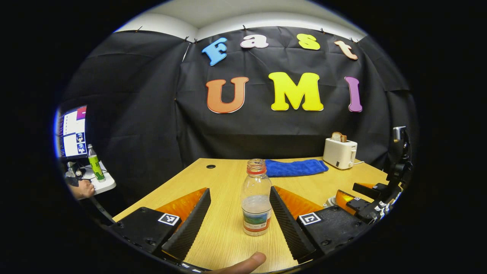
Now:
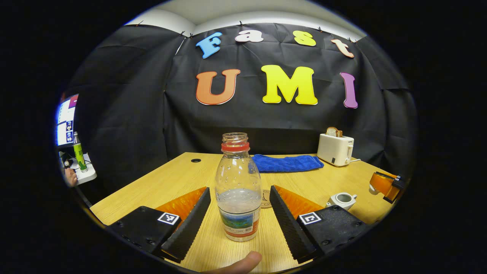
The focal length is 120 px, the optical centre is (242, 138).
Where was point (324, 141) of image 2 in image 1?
[329, 146]
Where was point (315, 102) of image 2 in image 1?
[321, 108]
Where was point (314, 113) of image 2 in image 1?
[320, 119]
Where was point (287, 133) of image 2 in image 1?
[295, 139]
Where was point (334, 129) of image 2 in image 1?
[339, 134]
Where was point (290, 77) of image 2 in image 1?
[296, 83]
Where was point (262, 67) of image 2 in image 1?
[269, 75]
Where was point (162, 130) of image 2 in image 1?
[175, 137]
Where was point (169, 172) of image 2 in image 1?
[188, 178]
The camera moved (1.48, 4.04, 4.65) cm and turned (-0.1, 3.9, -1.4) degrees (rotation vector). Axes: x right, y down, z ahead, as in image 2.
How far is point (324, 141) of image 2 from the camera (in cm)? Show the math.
Match in image 1: (329, 146)
Lens distortion: too large to triangulate
Depth by eye ≈ 55.0 cm
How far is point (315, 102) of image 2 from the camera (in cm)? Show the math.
Match in image 1: (321, 108)
Lens distortion: too large to triangulate
Depth by eye ≈ 59.6 cm
